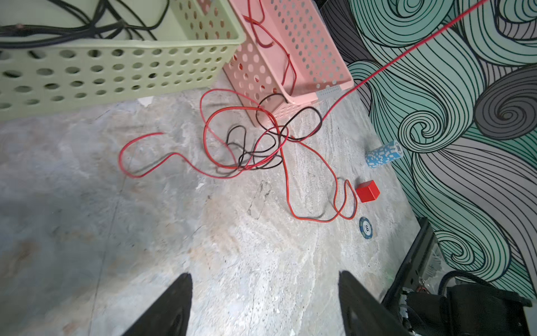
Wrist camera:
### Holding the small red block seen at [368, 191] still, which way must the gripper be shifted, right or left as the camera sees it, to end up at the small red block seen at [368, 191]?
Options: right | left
right

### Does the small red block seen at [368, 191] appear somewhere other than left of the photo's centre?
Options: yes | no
yes

